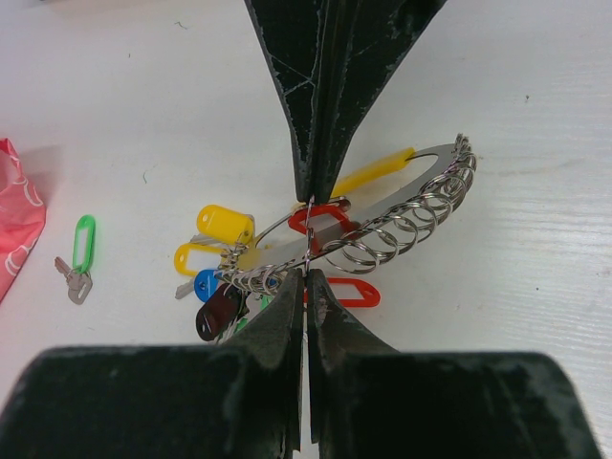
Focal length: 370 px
Would a 5 centimeters slot accommodate the yellow tag @ 230,227 widthwise?
yep
What is the depth value of the blue tag @ 205,284? No need to be exact.
24 centimeters
